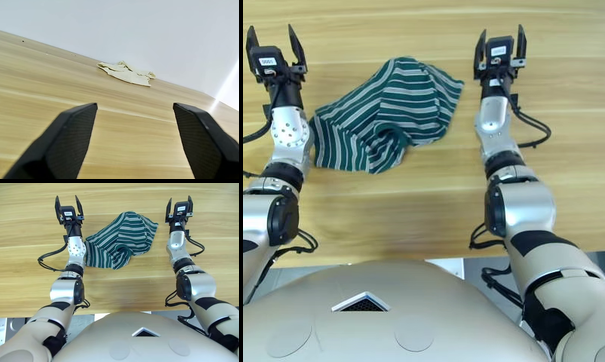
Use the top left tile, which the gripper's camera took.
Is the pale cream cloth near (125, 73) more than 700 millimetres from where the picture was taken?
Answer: no
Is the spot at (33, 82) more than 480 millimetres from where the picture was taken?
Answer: no
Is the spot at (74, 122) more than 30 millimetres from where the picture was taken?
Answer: yes
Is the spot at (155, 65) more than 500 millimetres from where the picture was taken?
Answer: yes
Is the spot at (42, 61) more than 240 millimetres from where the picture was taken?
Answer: yes
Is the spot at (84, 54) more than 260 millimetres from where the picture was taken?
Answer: yes
